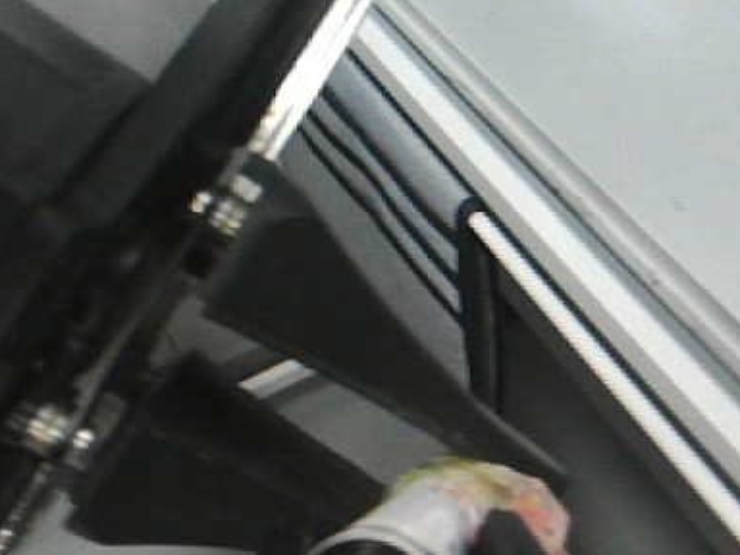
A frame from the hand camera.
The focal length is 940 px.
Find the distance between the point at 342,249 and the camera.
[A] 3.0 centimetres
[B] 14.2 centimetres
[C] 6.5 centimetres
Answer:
B
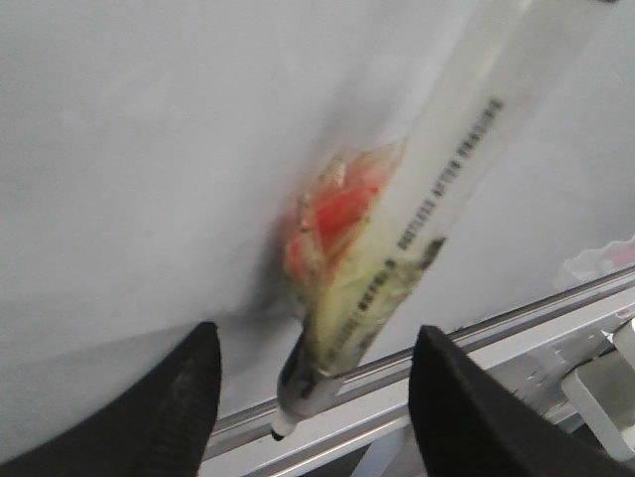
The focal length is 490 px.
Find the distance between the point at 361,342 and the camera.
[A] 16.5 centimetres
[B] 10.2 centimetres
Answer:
B
